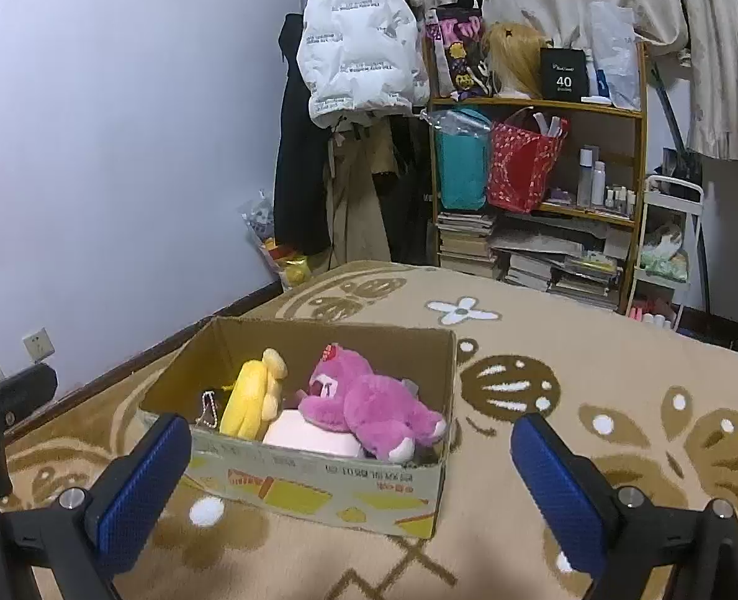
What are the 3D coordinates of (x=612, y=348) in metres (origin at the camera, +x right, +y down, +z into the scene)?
(0.333, 0.064, 0.445)

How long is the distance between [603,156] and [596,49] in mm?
374

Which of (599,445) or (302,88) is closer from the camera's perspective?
(599,445)

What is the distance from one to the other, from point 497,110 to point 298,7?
939mm

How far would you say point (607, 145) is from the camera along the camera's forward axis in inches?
40.40

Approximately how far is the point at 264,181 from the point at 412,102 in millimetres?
658

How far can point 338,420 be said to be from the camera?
26.4cm

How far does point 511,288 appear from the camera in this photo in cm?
62.6

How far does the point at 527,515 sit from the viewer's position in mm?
266

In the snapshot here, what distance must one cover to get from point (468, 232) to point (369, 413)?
107.2cm

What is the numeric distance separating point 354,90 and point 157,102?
646mm

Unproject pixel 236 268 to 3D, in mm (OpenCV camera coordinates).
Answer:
(-500, -122, 1384)

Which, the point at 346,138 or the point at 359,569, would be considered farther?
the point at 346,138

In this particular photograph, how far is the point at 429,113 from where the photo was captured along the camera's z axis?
1087 millimetres

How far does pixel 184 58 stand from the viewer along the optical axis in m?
0.979

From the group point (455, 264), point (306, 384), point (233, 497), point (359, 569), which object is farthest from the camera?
point (455, 264)

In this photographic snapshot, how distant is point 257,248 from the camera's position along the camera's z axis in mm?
1430

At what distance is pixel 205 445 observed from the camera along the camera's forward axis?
9.88 inches

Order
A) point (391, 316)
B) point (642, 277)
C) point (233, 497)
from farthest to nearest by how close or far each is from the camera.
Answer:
1. point (642, 277)
2. point (391, 316)
3. point (233, 497)

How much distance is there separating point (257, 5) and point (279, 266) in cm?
104.1

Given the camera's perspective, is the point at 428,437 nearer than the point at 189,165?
Yes

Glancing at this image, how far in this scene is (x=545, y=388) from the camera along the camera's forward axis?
1.298 ft

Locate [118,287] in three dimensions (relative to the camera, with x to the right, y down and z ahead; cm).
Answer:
(-80.1, -4.2, 103.9)
